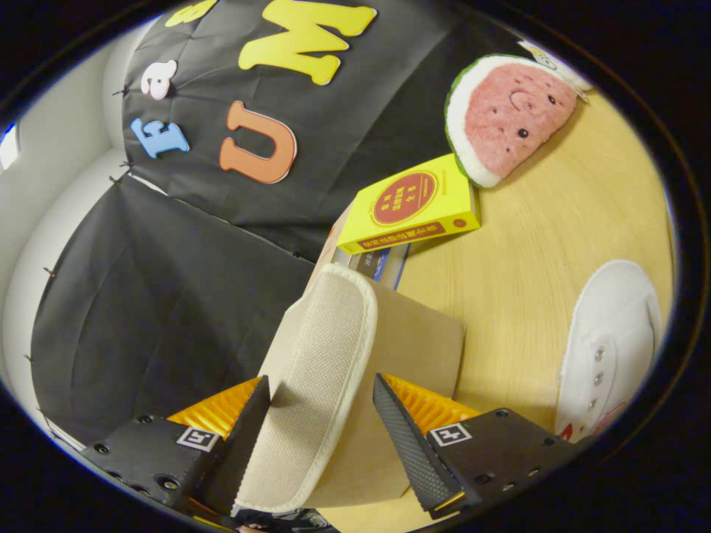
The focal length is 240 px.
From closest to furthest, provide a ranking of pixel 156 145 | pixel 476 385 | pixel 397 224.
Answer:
pixel 476 385, pixel 397 224, pixel 156 145

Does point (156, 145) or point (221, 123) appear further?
point (156, 145)

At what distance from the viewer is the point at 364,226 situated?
1.444 ft

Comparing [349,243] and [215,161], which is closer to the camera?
[349,243]

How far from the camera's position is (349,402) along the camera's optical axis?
0.115m

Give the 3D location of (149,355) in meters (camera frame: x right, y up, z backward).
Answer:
(-0.876, -0.451, -0.669)

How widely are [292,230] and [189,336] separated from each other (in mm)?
716

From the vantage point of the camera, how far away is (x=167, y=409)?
0.591m

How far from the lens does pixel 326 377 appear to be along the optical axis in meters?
0.121

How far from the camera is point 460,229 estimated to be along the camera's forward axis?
323 millimetres

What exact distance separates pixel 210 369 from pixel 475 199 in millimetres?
1128

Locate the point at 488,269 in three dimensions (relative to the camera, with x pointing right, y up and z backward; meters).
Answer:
(0.161, -0.003, -0.255)

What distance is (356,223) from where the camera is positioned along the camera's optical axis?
464mm

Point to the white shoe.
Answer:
[610,349]

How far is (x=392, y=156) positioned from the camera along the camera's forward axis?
60.3 cm

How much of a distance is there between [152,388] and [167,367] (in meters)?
0.152

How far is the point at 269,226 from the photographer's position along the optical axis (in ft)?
3.230

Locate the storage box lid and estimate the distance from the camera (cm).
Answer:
[318, 386], 11.9 cm

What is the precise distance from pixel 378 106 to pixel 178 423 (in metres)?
0.700
